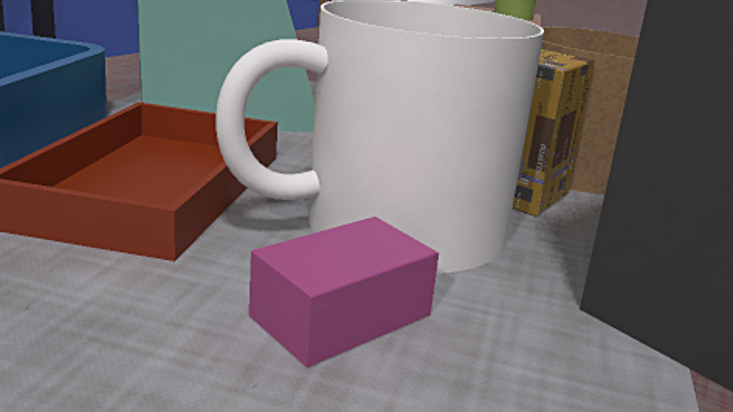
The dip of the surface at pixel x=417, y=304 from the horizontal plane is 90 degrees.
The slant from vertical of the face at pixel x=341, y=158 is 1 degree.
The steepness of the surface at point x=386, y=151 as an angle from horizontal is 89 degrees.
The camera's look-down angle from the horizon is 24 degrees.
